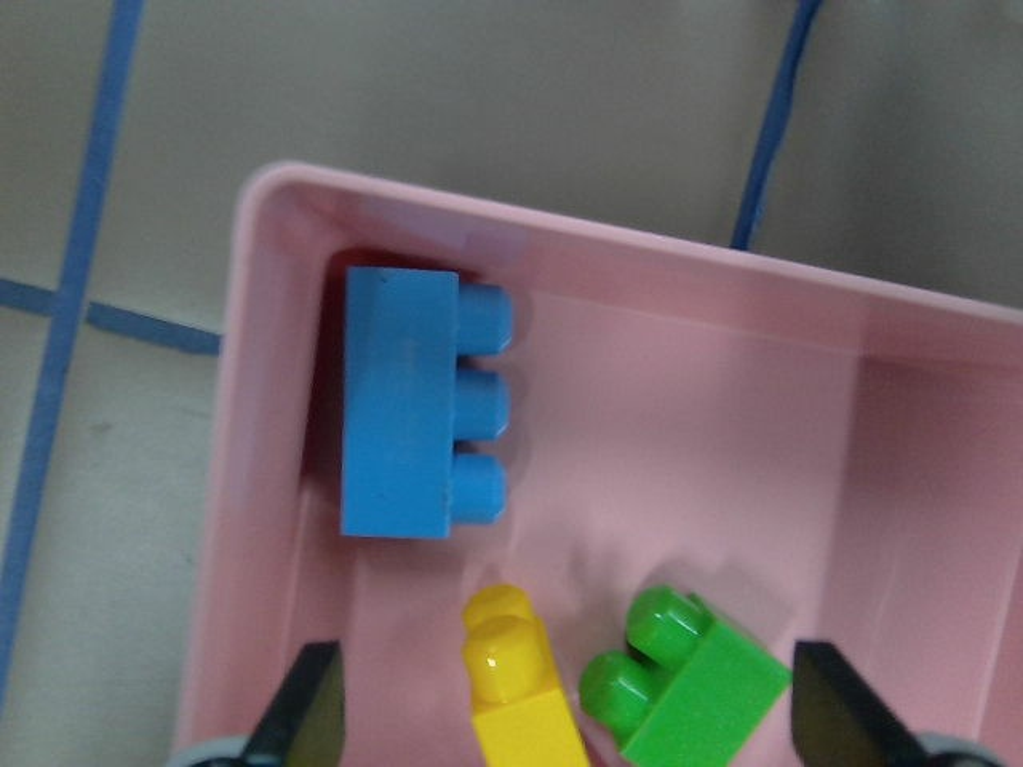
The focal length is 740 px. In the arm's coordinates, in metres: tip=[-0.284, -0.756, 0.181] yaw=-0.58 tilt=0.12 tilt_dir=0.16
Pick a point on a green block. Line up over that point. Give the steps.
Green block: at (680, 702)
Spot straight below the gripper: (510, 502)
Gap right in the picture ≈ 0.068 m
Gap up in the picture ≈ -0.082 m
Picture right, in the arm's axes = (cos(yaw), sin(yaw)) = (cos(-0.58), sin(-0.58)) = (0.836, -0.548)
Picture up, in the arm's axes = (-sin(yaw), cos(yaw)) = (0.548, 0.836)
Move = gap right × picture right + gap up × picture up = 0.068 × (0.836, -0.548) + (-0.082) × (0.548, 0.836) = (0.012, -0.106) m
Goal = tip + move = (-0.284, -0.756) + (0.012, -0.106) = (-0.272, -0.862) m
Length of the move = √(0.012² + (-0.106)²) = 0.107 m
Already lined up (within 0.02 m)? 0.107 ≥ 0.02, so no
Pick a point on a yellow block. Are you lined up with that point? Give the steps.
Yellow block: at (523, 723)
Spot straight below the gripper: (510, 502)
Gap right in the picture ≈ -0.002 m
Gap up in the picture ≈ -0.066 m
Picture right, in the arm's axes = (cos(yaw), sin(yaw)) = (cos(-0.58), sin(-0.58)) = (0.836, -0.548)
Picture up, in the arm's axes = (-sin(yaw), cos(yaw)) = (0.548, 0.836)
Move = gap right × picture right + gap up × picture up = -0.002 × (0.836, -0.548) + (-0.066) × (0.548, 0.836) = (-0.038, -0.054) m
Goal = tip + move = (-0.284, -0.756) + (-0.038, -0.054) = (-0.322, -0.810) m
Length of the move = √((-0.038)² + (-0.054)²) = 0.066 m
Lined up (within 0.02 m)? 0.066 ≥ 0.02, so no
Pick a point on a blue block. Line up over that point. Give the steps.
Blue block: at (413, 320)
Spot straight below the gripper: (510, 502)
Gap right in the picture ≈ -0.039 m
Gap up in the picture ≈ 0.080 m
Picture right, in the arm's axes = (cos(yaw), sin(yaw)) = (cos(-0.58), sin(-0.58)) = (0.836, -0.548)
Picture up, in the arm's axes = (-sin(yaw), cos(yaw)) = (0.548, 0.836)
Move = gap right × picture right + gap up × picture up = -0.039 × (0.836, -0.548) + 0.080 × (0.548, 0.836) = (0.011, 0.088) m
Goal = tip + move = (-0.284, -0.756) + (0.011, 0.088) = (-0.273, -0.668) m
Length of the move = √(0.011² + 0.088²) = 0.089 m
Already lined up (within 0.02 m)? 0.089 ≥ 0.02, so no
